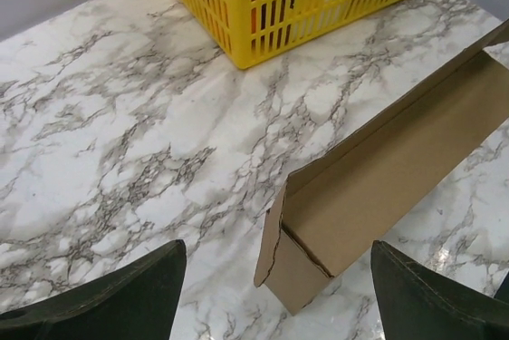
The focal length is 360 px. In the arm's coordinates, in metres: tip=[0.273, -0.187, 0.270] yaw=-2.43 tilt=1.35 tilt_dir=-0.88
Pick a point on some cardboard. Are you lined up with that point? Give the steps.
Cardboard: pixel (340, 202)
Where the gripper would land if lowered straight down: (261, 330)
Gap right in the image ≈ 0.046 m
Gap up in the image ≈ 0.059 m
Image right, in the arm's axes = (cos(yaw), sin(yaw)) = (cos(-2.43), sin(-2.43)) = (-0.757, -0.653)
Image up, in the arm's axes = (-sin(yaw), cos(yaw)) = (0.653, -0.757)
Move = gap right × image right + gap up × image up = 0.046 × (-0.757, -0.653) + 0.059 × (0.653, -0.757) = (0.004, -0.075) m
New position = tip + move = (0.273, -0.187) + (0.004, -0.075) = (0.277, -0.262) m
Length of the move = √(0.004² + (-0.075)²) = 0.075 m
Lined up (within 0.02 m)? 0.075 ≥ 0.02, so no
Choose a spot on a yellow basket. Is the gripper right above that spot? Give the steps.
Yellow basket: pixel (256, 21)
Where the gripper would land if lowered straight down: (261, 330)
Gap right in the image ≈ -0.024 m
Gap up in the image ≈ 0.348 m
Image right, in the arm's axes = (cos(yaw), sin(yaw)) = (cos(-2.43), sin(-2.43)) = (-0.757, -0.653)
Image up, in the arm's axes = (-sin(yaw), cos(yaw)) = (0.653, -0.757)
Move = gap right × image right + gap up × image up = -0.024 × (-0.757, -0.653) + 0.348 × (0.653, -0.757) = (0.245, -0.248) m
New position = tip + move = (0.273, -0.187) + (0.245, -0.248) = (0.518, -0.435) m
Length of the move = √(0.245² + (-0.248)²) = 0.349 m
Lined up (within 0.02 m)? 0.349 ≥ 0.02, so no
